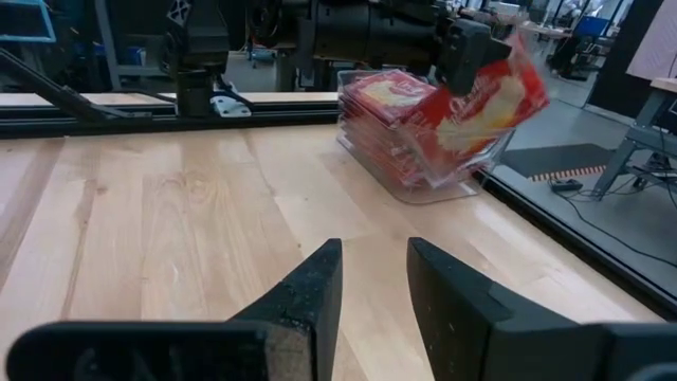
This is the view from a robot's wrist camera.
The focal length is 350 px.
[request] Quick sanity check: is the popcorn bag near column 424, row 135 closer than 60 cm to the end effector tips?
[reply] Yes.
